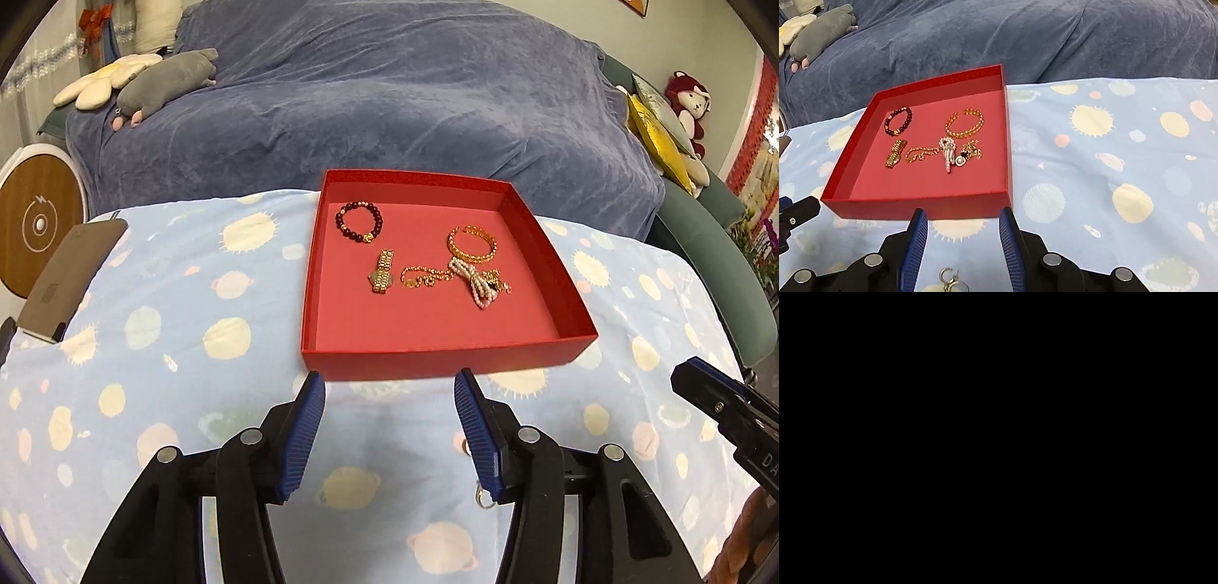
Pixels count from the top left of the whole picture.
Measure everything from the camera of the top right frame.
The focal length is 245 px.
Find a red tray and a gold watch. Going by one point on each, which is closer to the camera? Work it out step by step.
Red tray: at (928, 181), depth ≈ 31.5 cm
Gold watch: at (894, 153), depth ≈ 36.3 cm
Comparison: 31.5 < 36.3
Closer: red tray
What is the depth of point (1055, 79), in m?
0.75
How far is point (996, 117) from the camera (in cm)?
36.2
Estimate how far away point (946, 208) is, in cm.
24.6
